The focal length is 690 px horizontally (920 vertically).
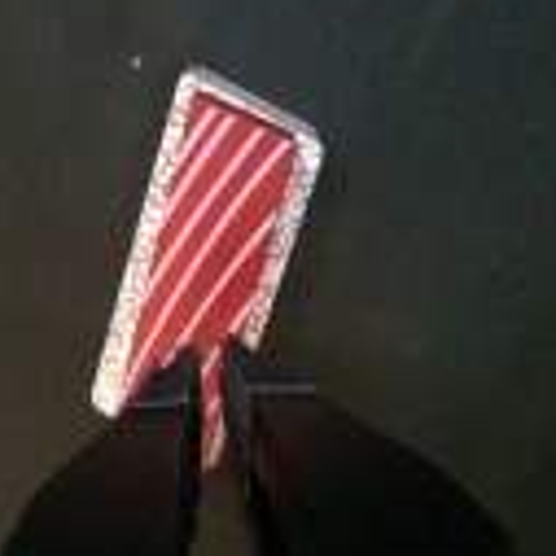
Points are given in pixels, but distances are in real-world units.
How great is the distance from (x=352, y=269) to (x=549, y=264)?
0.167 ft

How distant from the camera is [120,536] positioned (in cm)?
7.9

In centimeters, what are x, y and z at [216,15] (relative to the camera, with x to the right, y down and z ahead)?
(-1.7, -5.2, 18.3)

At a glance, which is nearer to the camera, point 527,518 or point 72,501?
point 72,501

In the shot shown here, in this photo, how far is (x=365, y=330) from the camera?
198 mm

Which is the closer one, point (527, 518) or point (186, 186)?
point (186, 186)

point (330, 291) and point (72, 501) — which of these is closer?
point (72, 501)

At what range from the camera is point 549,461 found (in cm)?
20.3

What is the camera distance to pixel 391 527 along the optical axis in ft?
0.27

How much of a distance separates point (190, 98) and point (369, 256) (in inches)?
2.36

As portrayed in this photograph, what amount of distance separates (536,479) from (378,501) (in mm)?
134

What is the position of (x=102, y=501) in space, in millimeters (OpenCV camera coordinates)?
(-22, 21, 85)

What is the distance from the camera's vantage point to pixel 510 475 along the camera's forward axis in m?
0.20

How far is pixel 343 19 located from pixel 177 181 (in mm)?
54

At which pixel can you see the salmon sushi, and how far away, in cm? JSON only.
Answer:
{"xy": [225, 238], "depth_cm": 17.1}

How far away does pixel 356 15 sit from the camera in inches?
7.16

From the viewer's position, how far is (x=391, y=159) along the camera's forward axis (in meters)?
0.19

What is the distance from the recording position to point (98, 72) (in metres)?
0.19
